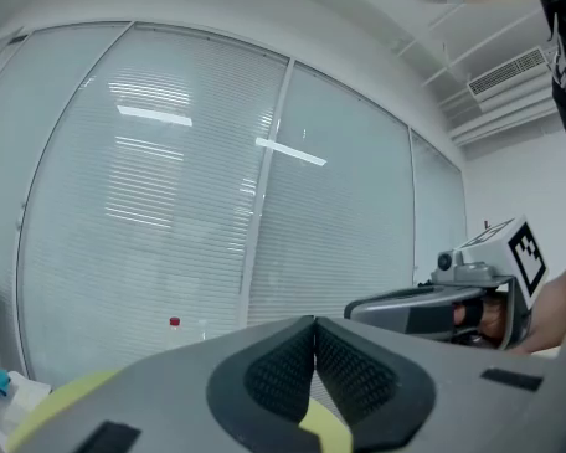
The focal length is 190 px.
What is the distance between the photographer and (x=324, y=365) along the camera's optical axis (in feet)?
0.290

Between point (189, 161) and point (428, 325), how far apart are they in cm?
90.1

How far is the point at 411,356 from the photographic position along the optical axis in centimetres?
5.0

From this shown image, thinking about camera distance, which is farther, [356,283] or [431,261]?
[431,261]

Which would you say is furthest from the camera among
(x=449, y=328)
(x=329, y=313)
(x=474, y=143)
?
(x=474, y=143)

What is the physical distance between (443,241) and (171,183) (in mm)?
1931

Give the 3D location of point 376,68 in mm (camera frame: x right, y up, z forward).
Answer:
(797, 1449, 1254)

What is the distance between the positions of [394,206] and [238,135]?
1.012 meters

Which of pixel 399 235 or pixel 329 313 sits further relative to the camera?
pixel 399 235

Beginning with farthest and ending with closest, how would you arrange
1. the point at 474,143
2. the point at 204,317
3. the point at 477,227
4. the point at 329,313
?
the point at 474,143 → the point at 477,227 → the point at 329,313 → the point at 204,317

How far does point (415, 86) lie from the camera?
1.457 m

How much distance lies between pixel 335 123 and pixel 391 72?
1.199 m

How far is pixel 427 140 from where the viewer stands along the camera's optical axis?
1.337m

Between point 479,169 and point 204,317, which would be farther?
point 479,169

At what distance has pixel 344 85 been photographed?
1.069 meters

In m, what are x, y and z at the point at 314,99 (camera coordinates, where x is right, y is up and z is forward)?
(0.171, 0.768, 0.990)

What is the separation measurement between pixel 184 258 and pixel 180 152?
450mm

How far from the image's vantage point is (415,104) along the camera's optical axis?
4.538 feet

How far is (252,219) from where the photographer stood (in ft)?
2.634

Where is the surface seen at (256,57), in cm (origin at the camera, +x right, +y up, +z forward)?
(-19.6, 101.5, 91.0)

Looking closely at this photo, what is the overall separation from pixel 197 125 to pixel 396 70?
202.5 cm

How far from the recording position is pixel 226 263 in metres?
0.766

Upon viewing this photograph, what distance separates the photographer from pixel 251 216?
31.91 inches
